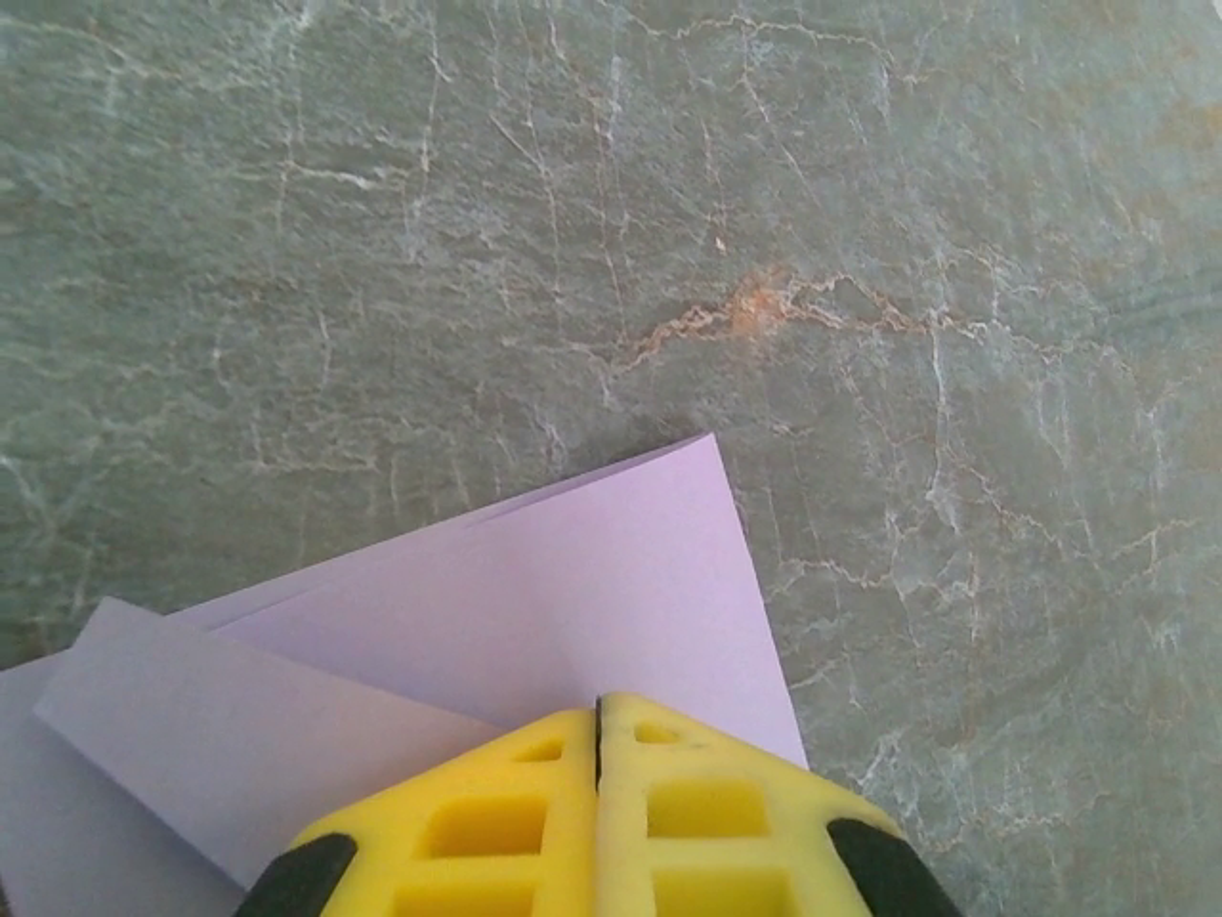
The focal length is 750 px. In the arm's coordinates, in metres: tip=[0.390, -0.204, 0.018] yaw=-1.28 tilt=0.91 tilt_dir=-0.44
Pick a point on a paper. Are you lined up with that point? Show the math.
Paper: pixel (516, 602)
Where the gripper would land if it went straight down: (579, 731)
Error right in the image ≈ -0.011 m
Error up in the image ≈ 0.017 m
Image right, in the arm's axes = (cos(yaw), sin(yaw)) = (cos(-1.28), sin(-1.28)) = (0.287, -0.958)
Image up, in the arm's axes = (-sin(yaw), cos(yaw)) = (0.958, 0.287)
Move = error right × image right + error up × image up = -0.011 × (0.287, -0.958) + 0.017 × (0.958, 0.287) = (0.013, 0.015) m
Goal = tip + move = (0.390, -0.204) + (0.013, 0.015) = (0.403, -0.189) m
Length of the move = √(0.013² + 0.015²) = 0.01985 m
Lined up (within 0.02 m)? 0.01985 < 0.02, so yes
